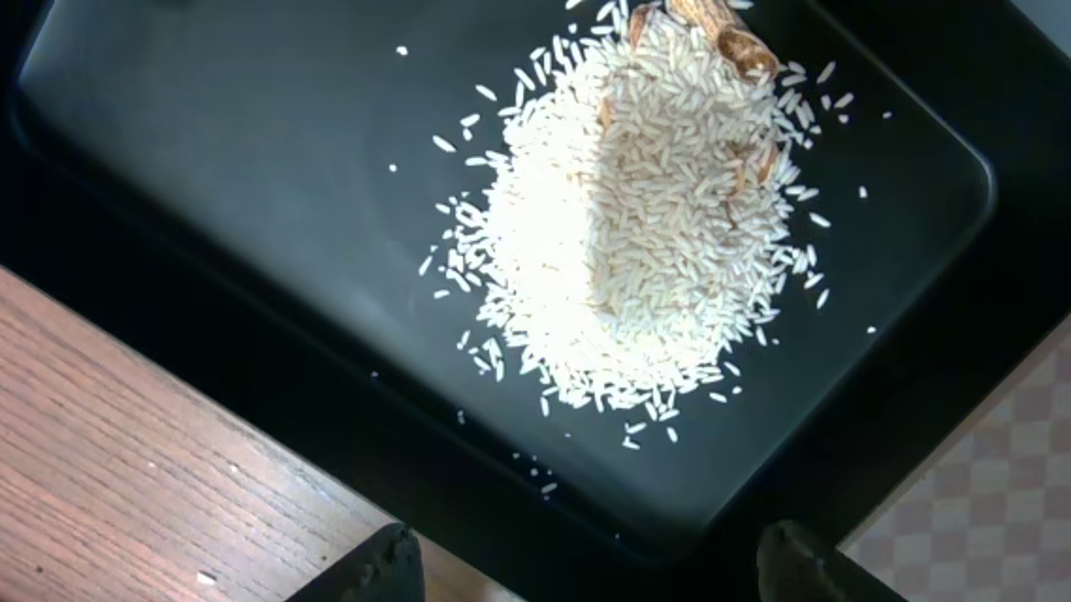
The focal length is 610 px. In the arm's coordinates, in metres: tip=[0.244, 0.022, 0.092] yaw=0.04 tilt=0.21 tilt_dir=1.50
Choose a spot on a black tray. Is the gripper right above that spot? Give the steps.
Black tray: at (224, 226)
Going straight down, the gripper lands at: (576, 369)
Error right in the image: about -0.106 m
Error up in the image: about 0.043 m
Image right, in the arm's axes = (cos(yaw), sin(yaw)) = (cos(0.04), sin(0.04)) = (0.999, 0.040)
Image up, in the arm's axes = (-sin(yaw), cos(yaw)) = (-0.040, 0.999)
Move = error right * image right + error up * image up = -0.106 * (0.999, 0.040) + 0.043 * (-0.040, 0.999) = (-0.108, 0.039) m
Target = tip + move = (0.244, 0.022) + (-0.108, 0.039) = (0.136, 0.061) m
Distance to move = sqrt((-0.108)^2 + 0.039^2) = 0.115 m
Lined up (within 0.02 m)? 0.115 >= 0.02, so no
